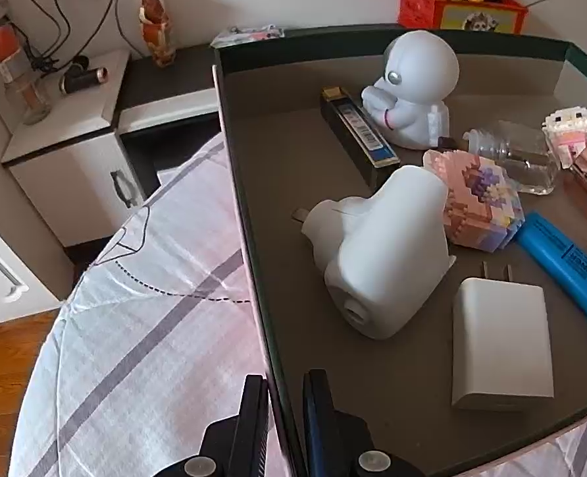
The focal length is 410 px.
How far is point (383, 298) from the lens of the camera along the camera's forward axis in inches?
5.29

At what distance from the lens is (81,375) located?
0.515 feet

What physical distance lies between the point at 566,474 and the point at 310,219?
15.7 centimetres

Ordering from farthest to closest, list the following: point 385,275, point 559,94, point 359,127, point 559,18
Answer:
1. point 559,18
2. point 559,94
3. point 359,127
4. point 385,275

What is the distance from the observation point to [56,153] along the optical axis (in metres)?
0.789

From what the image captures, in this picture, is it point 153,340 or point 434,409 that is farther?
point 153,340

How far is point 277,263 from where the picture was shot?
0.182 m

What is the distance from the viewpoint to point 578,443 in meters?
0.128

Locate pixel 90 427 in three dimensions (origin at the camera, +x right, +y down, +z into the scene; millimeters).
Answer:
(-86, 78, 142)

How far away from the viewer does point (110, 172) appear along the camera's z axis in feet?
2.874

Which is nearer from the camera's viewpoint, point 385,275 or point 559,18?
point 385,275

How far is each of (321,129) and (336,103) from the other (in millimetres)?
18

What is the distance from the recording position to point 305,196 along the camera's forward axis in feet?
0.680

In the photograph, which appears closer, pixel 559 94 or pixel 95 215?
pixel 559 94

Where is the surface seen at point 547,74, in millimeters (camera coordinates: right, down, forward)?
(207, -140, 266)

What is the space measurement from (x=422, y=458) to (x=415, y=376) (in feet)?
0.108

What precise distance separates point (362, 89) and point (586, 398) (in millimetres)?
221

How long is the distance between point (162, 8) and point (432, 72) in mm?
956

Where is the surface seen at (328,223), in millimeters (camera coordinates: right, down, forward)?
(13, -6, 155)

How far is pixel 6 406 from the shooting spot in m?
0.826

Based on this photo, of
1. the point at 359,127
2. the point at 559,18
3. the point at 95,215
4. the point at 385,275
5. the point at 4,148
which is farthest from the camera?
the point at 559,18

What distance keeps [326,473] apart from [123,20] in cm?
116.8

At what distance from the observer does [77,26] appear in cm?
88.7
